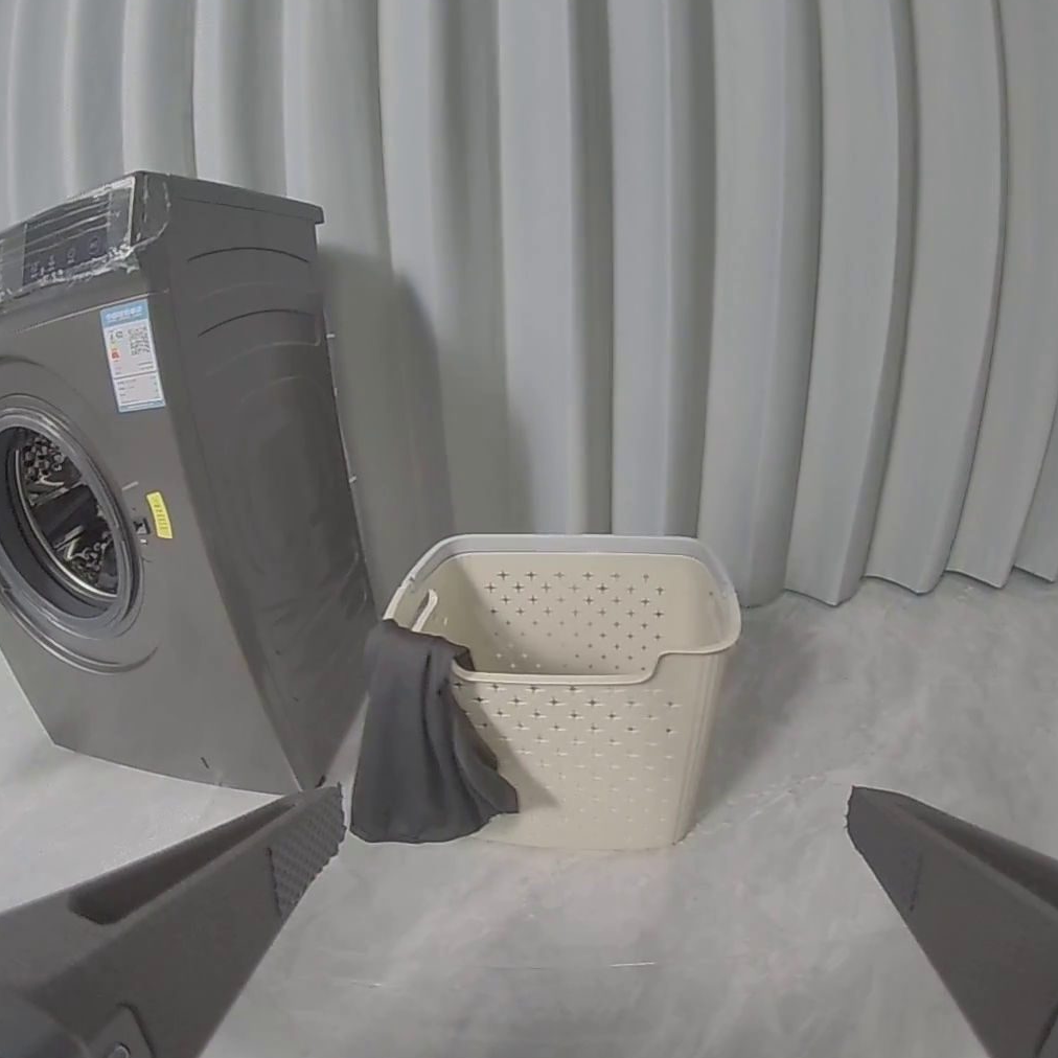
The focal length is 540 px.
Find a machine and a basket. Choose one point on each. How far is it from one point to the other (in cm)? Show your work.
Machine: at (118, 474), depth: about 50.2 cm
Basket: at (599, 647), depth: about 80.0 cm
Offset across the image: about 60.6 cm
Depth offset = 80.0 - 50.2 = 29.8 cm
Total distance = sqrt(offset across the image^2 + depth offset^2) = sqrt(60.6^2 + 29.8^2) = 67.5 cm
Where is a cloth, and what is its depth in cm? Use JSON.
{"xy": [426, 781], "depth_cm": 53.2}
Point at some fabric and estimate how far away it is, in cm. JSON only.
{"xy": [753, 106], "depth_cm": 79.2}
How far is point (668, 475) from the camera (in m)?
1.033
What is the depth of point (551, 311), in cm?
93.4
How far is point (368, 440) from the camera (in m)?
1.015
